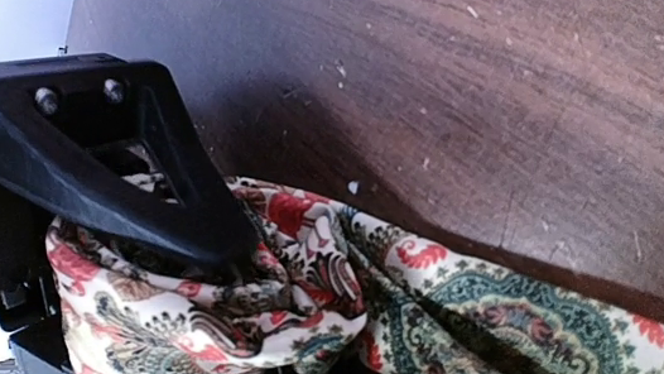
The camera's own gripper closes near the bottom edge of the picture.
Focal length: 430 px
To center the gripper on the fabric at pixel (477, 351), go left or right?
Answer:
Right for the fabric at pixel (477, 351).
